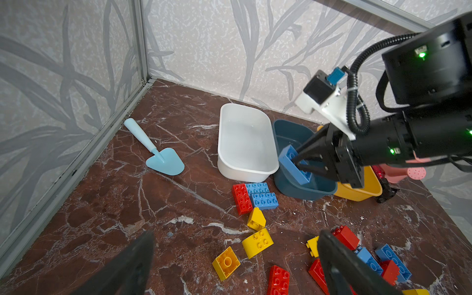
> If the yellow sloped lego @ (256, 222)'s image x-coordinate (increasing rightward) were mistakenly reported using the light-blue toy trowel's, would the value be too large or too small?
too small
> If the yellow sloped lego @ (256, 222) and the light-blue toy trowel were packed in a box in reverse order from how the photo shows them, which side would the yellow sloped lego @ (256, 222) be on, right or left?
left
